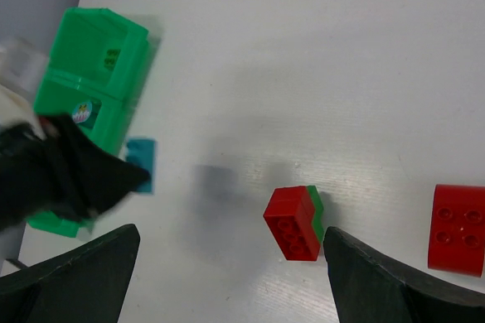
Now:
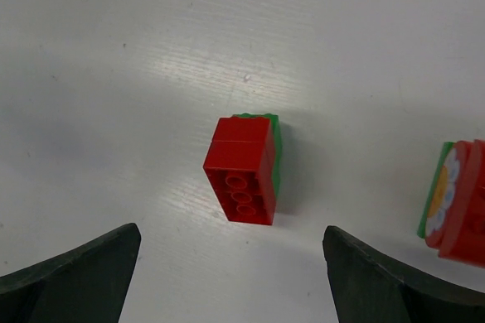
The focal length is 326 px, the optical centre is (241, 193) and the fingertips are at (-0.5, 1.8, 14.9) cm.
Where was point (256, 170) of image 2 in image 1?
[294, 214]
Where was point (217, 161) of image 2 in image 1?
[271, 211]
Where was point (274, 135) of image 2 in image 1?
[312, 197]
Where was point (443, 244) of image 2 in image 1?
[428, 258]
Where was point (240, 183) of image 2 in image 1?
[287, 226]
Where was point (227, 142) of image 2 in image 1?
[278, 201]
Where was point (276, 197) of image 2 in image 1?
[320, 243]
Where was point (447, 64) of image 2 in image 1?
[430, 141]
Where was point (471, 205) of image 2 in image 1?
[432, 225]
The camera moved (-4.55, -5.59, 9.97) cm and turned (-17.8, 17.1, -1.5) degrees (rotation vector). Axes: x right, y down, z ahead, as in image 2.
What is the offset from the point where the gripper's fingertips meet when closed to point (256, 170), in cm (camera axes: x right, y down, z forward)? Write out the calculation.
Same point in image 1: (294, 214)
Lens distortion: small
Without the rotation = (294, 214) rotated by (17.8, -17.1, 1.5) degrees = (196, 110)
Shift in x = 196 - 256 = -60 px
Pixels from centre = 196 - 241 = -45 px
Depth = (focal length * move right - pixels from centre * move ahead) / shift = (326 * (-4.55) - (-45) * 9.97) / (-60) = (-1483.3 - (-448.65)) / (-60) = -1034.65 / (-60) = 17.2 cm
Right of the camera = (x - centre x) * depth / focal length = (256 - 241) * 17.2 / 326 = 0.8 cm
Down from the camera = (y - centre y) * depth / focal length = (170 - 193) * 17.2 / 326 = -1.2 cm
From the fingertips = (right, down, depth) - fingertips = (0.8, -1.2, 17.2) - (-0.5, 1.8, 14.9) = (1.3, -3.0, 2.3) cm
Between the fingers? no
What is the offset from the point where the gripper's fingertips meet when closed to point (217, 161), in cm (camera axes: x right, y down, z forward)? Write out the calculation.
Same point in image 1: (271, 211)
Lens distortion: small
Without the rotation = (271, 211) rotated by (17.8, -17.1, 1.5) degrees = (172, 106)
Shift in y = 106 - 161 = -55 px
Pixels from centre = 106 - 193 = -87 px
Depth = (focal length * move down - pixels from centre * move ahead) / shift = (326 * (-5.59) - (-87) * 9.97) / (-55) = (-1822.34 - (-867.39)) / (-55) = -954.95 / (-55) = 17.4 cm
Right of the camera = (x - centre x) * depth / focal length = (217 - 241) * 17.4 / 326 = -1.3 cm
Down from the camera = (y - centre y) * depth / focal length = (161 - 193) * 17.4 / 326 = -1.7 cm
From the fingertips = (right, down, depth) - fingertips = (-1.3, -1.7, 17.4) - (-0.5, 1.8, 14.9) = (-0.8, -3.5, 2.5) cm
Between the fingers? no
